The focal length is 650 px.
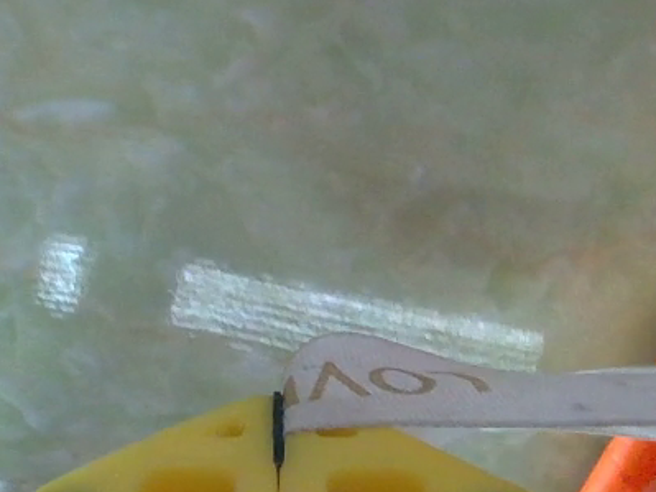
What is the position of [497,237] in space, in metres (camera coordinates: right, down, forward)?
(0.055, -0.003, 0.218)

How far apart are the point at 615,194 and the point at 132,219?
0.156 meters

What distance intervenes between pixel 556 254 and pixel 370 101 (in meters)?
0.082

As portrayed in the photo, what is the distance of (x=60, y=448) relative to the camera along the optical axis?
0.804 feet

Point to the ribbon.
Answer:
(536, 397)

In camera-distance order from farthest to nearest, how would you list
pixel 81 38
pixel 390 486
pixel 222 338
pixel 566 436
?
pixel 566 436 → pixel 222 338 → pixel 81 38 → pixel 390 486

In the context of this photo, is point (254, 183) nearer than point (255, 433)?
No

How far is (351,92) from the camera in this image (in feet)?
0.633

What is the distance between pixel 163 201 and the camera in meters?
0.204

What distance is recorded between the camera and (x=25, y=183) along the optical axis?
0.649 ft

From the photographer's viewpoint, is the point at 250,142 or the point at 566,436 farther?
the point at 566,436

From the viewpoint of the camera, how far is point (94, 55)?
0.182 m

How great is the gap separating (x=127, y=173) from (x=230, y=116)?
0.125 feet

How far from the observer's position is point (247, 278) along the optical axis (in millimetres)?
218

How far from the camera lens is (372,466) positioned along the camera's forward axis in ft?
0.243

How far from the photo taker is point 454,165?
205 millimetres

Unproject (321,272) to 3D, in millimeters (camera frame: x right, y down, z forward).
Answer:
(-3, 9, 219)
